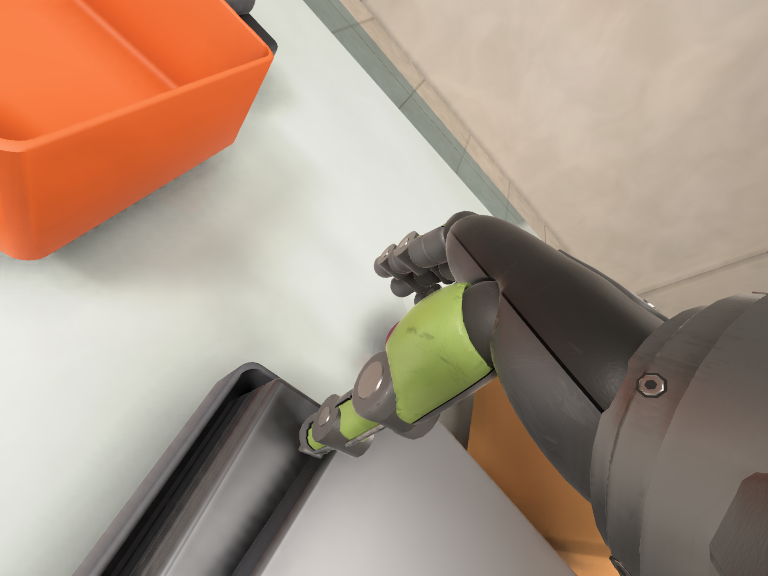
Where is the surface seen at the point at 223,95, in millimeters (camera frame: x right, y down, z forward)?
(-101, -121, 207)

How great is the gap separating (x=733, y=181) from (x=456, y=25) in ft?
8.27

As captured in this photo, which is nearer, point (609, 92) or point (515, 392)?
point (515, 392)

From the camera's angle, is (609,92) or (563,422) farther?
(609,92)

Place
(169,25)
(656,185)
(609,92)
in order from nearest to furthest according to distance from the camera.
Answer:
(169,25)
(609,92)
(656,185)

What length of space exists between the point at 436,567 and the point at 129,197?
0.859 ft

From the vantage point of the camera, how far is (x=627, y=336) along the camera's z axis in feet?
0.20

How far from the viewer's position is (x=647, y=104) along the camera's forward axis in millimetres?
2483

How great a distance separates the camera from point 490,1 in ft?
7.76

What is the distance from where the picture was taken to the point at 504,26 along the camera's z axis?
7.978 ft

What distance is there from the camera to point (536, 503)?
0.800 feet

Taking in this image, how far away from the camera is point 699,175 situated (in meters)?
2.68

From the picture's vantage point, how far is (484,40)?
252.1 cm

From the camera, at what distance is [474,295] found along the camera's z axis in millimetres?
90

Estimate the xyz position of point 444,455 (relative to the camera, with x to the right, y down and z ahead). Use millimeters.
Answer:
(33, 91, 179)

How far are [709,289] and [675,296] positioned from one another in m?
0.25

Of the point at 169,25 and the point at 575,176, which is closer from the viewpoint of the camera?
the point at 169,25

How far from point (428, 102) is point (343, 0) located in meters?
0.92

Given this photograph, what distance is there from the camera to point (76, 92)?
22.0 cm

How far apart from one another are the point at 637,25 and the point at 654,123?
27.72 inches

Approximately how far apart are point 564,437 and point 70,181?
208mm

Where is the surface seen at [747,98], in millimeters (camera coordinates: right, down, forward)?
(2528, -1318, 2299)

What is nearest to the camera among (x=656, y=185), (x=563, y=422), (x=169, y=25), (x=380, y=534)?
(x=563, y=422)
